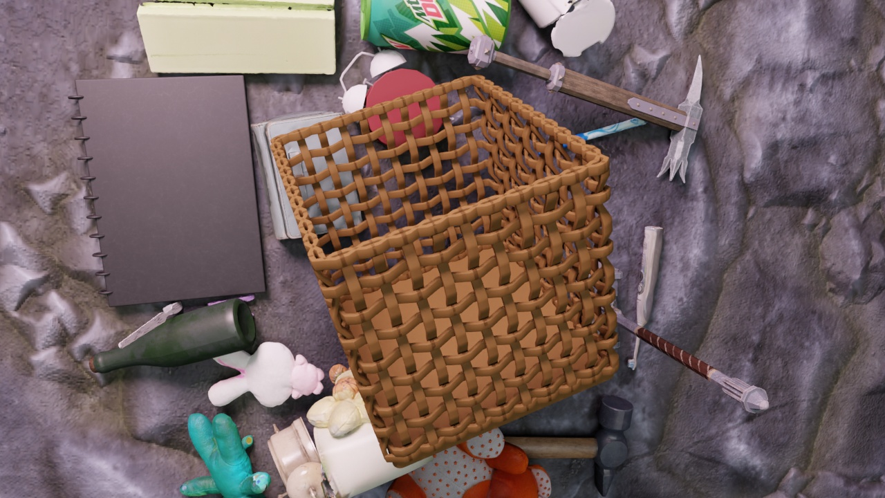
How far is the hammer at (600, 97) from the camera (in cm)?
69.3
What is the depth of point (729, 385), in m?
0.614
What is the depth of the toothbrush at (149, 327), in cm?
60.4
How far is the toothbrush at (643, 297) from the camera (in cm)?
79.7
